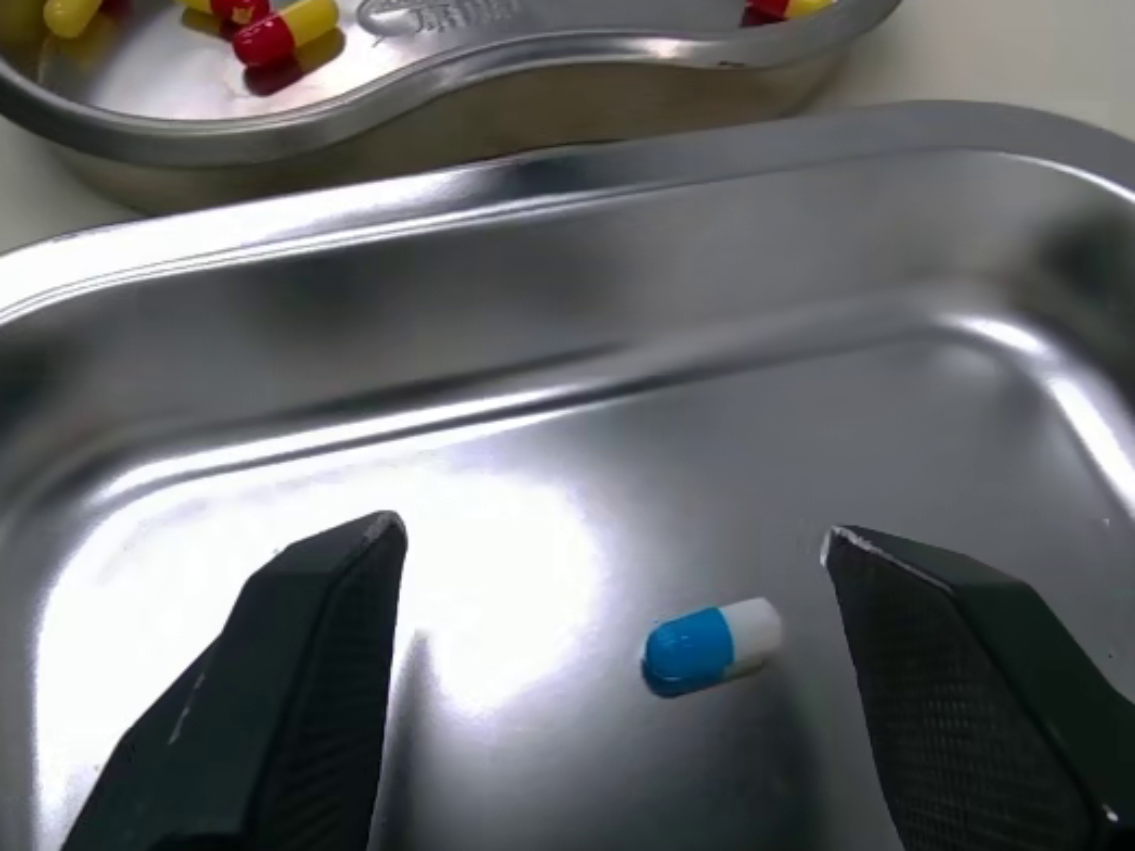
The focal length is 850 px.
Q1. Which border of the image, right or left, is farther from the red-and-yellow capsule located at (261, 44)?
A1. right

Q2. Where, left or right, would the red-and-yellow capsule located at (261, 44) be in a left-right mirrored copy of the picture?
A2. right

